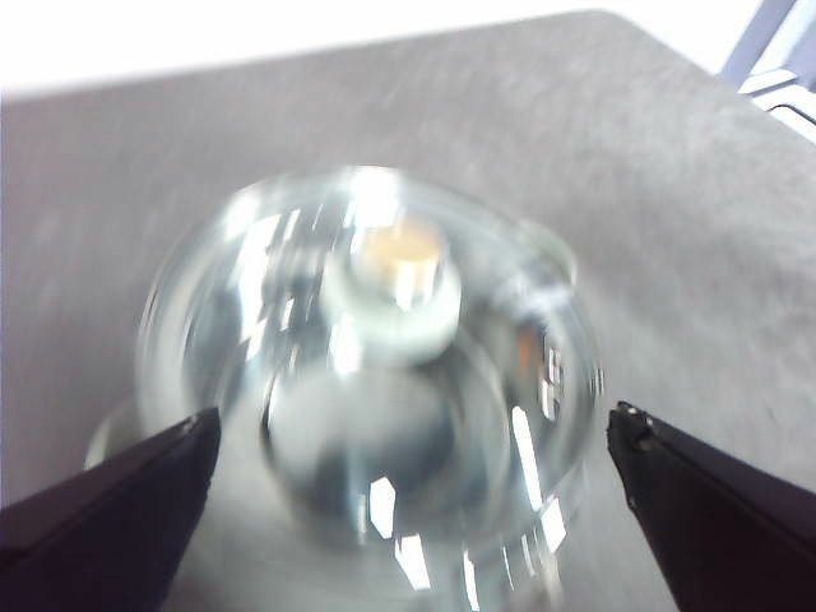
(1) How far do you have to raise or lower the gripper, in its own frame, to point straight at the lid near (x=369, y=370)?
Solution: down: 13.0 centimeters
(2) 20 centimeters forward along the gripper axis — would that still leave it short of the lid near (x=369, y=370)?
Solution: yes
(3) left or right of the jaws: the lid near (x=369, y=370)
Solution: left
